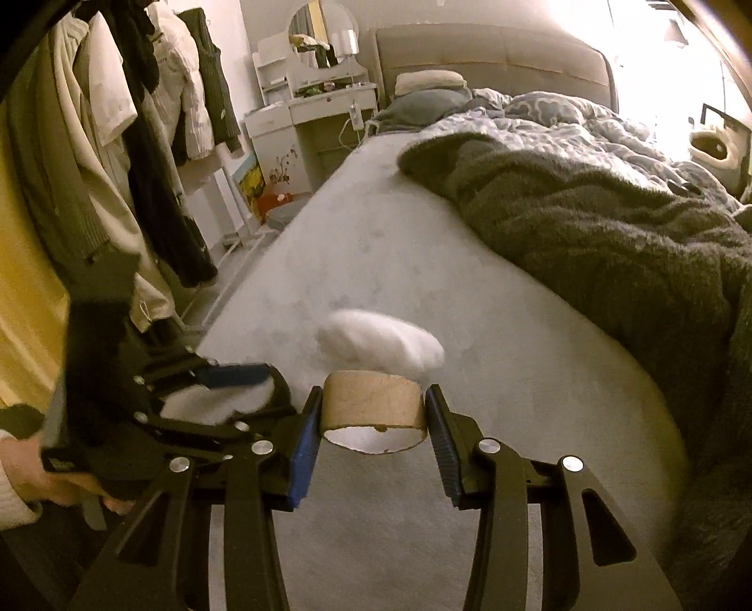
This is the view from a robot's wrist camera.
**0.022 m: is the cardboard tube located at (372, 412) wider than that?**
Yes.

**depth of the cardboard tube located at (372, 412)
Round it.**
Around 10 cm.

